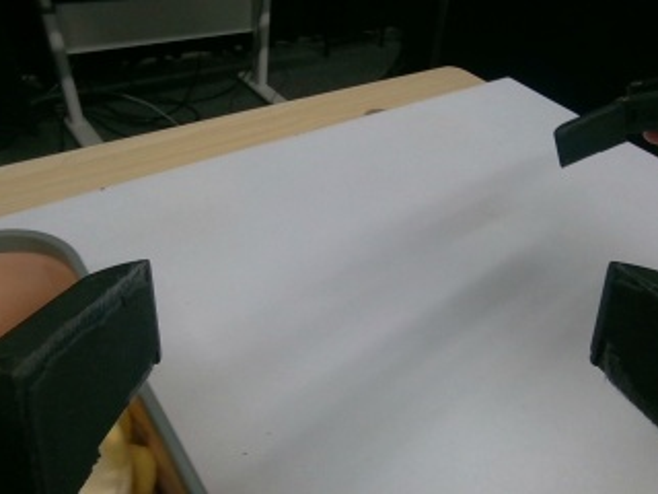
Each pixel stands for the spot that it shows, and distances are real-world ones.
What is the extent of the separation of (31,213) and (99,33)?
1408 mm

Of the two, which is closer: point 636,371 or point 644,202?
point 636,371

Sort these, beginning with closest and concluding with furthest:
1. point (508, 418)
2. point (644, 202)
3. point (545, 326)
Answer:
point (508, 418) < point (545, 326) < point (644, 202)

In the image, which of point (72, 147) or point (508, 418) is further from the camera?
point (72, 147)

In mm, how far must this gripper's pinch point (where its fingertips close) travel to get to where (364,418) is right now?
184

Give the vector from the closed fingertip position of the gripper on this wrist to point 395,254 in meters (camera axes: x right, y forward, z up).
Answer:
(0.045, 0.263, 0.001)

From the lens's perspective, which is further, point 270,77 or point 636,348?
point 270,77

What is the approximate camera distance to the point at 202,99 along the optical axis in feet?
6.02

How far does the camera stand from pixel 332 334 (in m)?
0.31

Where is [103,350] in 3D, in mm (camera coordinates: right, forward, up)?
(-35, 69, -16)

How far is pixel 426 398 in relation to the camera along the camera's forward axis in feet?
0.94

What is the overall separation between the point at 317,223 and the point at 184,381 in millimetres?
176

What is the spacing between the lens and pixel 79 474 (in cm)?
6.3

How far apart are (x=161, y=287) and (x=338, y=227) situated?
0.501 feet

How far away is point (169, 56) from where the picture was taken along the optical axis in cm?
204.0

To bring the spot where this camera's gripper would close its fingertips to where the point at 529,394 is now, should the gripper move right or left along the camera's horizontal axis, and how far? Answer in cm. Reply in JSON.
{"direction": "right", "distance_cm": 12.4}

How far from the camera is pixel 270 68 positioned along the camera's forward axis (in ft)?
7.08

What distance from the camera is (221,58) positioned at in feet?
6.91

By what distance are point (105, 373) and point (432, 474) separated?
23.2cm

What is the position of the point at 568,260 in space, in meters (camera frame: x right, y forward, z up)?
(0.218, 0.402, -0.012)

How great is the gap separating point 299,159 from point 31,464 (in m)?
0.42

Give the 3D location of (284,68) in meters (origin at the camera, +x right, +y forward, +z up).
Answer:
(-0.215, 2.182, 0.869)

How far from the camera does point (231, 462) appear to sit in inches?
9.55

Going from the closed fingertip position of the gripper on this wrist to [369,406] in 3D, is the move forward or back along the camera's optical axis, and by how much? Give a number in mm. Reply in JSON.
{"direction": "forward", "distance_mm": 163}

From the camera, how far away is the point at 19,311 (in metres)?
0.24

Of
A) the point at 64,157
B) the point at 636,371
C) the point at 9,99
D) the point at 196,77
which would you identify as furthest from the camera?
the point at 196,77

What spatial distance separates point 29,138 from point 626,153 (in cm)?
169.6
